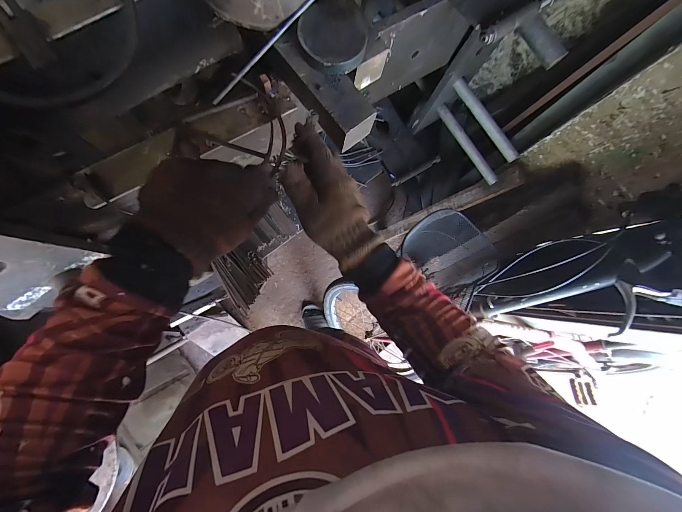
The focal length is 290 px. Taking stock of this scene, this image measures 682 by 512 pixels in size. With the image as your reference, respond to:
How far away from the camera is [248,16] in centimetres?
32.6

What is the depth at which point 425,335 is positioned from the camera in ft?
1.068

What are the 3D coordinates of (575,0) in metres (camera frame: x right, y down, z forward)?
(0.539, -0.587, 0.661)

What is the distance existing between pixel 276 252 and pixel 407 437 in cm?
115.8

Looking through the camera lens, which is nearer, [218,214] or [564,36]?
[218,214]

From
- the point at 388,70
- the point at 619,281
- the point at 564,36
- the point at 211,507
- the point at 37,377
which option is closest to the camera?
the point at 211,507

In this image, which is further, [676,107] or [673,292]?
[676,107]

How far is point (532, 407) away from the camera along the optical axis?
0.229 meters

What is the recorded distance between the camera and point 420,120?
78.0 cm

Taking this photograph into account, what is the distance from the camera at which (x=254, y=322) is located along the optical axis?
1258 mm

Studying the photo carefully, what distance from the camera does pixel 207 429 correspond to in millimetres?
230

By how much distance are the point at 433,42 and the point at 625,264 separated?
485 millimetres

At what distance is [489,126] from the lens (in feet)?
2.181

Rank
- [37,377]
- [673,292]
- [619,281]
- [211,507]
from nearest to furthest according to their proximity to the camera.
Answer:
1. [211,507]
2. [37,377]
3. [673,292]
4. [619,281]

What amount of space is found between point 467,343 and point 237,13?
17.58 inches

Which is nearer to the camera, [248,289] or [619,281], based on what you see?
[619,281]

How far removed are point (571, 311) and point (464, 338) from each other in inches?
18.89

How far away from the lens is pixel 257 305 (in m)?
1.269

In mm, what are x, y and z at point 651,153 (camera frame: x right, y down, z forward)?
(645, -213, 599)

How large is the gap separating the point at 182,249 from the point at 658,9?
854mm

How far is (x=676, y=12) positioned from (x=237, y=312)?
1.398 meters

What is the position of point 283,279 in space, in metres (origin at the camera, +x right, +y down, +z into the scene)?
(-0.261, 0.107, 1.296)

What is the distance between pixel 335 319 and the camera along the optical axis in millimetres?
1219
